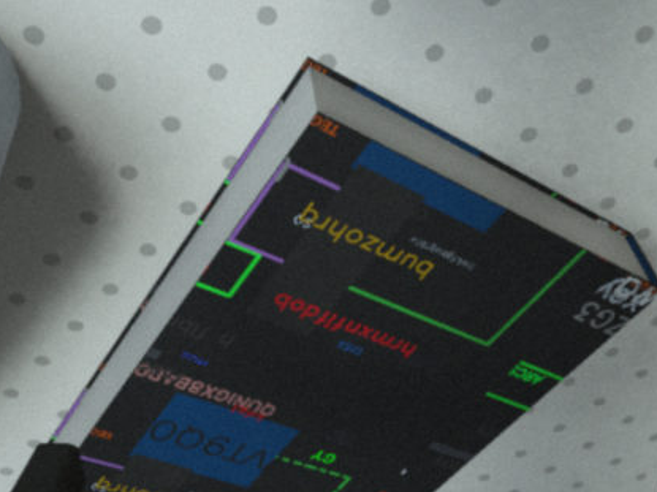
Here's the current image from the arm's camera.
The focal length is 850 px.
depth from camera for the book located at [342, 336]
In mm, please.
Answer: About 258 mm.
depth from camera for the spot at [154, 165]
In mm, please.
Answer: About 246 mm.
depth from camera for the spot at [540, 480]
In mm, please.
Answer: About 373 mm.
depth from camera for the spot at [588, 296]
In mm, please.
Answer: About 258 mm.
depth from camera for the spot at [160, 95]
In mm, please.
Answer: About 232 mm.
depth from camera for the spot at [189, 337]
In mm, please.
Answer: About 252 mm.
